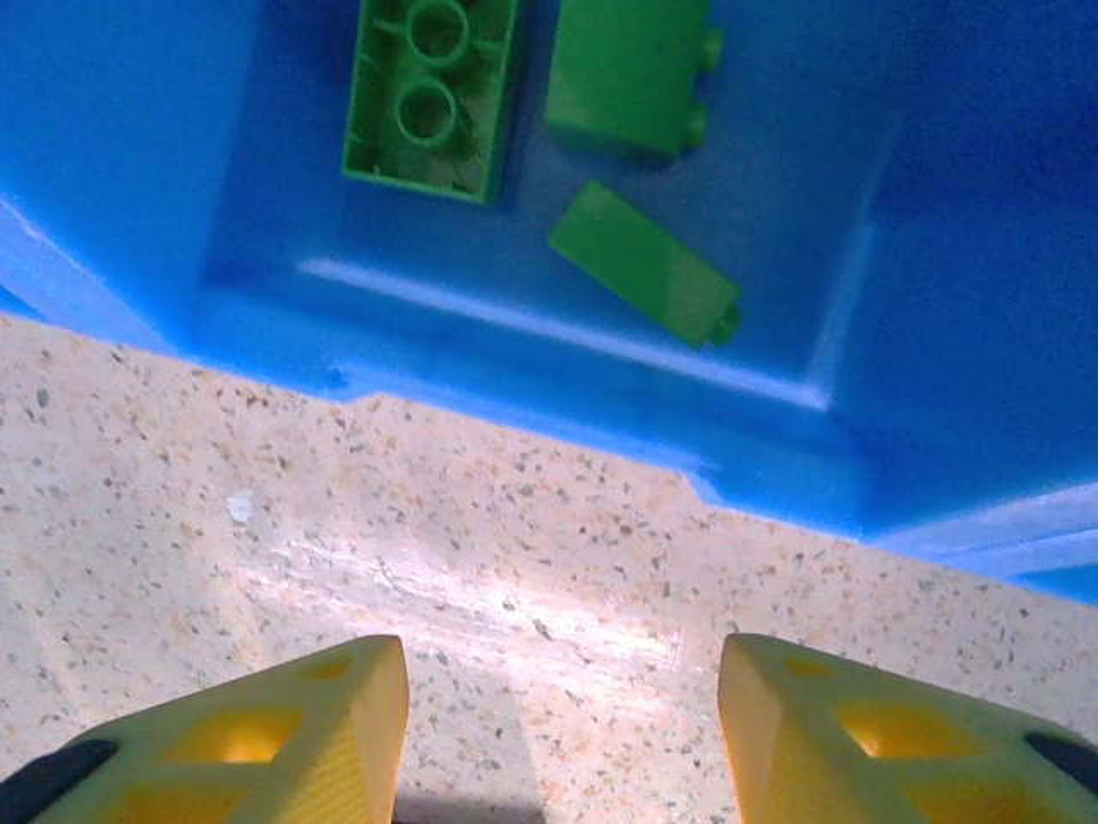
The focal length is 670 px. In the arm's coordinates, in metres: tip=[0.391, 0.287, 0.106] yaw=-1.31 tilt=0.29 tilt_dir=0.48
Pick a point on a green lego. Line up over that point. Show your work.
Green lego: pixel (604, 236)
Where the gripper would land: (581, 487)
Error right in the image ≈ 0.006 m
Error up in the image ≈ 0.064 m
Image right, in the arm's axes = (cos(yaw), sin(yaw)) = (cos(-1.31), sin(-1.31)) = (0.258, -0.966)
Image up, in the arm's axes = (-sin(yaw), cos(yaw)) = (0.966, 0.258)
Move = error right * image right + error up * image up = 0.006 * (0.258, -0.966) + 0.064 * (0.966, 0.258) = (0.063, 0.011) m
Target = tip + move = (0.391, 0.287) + (0.063, 0.011) = (0.454, 0.298) m
Distance to move = sqrt(0.063^2 + 0.011^2) = 0.064 m
Lined up before the move (within 0.02 m)? 0.064 >= 0.02, so no
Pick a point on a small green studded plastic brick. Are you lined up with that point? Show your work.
Small green studded plastic brick: pixel (630, 59)
Where the gripper would land: (581, 487)
Error right in the image ≈ 0.011 m
Error up in the image ≈ 0.098 m
Image right, in the arm's axes = (cos(yaw), sin(yaw)) = (cos(-1.31), sin(-1.31)) = (0.258, -0.966)
Image up, in the arm's axes = (-sin(yaw), cos(yaw)) = (0.966, 0.258)
Move = error right * image right + error up * image up = 0.011 * (0.258, -0.966) + 0.098 * (0.966, 0.258) = (0.098, 0.015) m
Target = tip + move = (0.391, 0.287) + (0.098, 0.015) = (0.489, 0.302) m
Distance to move = sqrt(0.098^2 + 0.015^2) = 0.099 m
Lined up (within 0.02 m)? 0.099 >= 0.02, so no
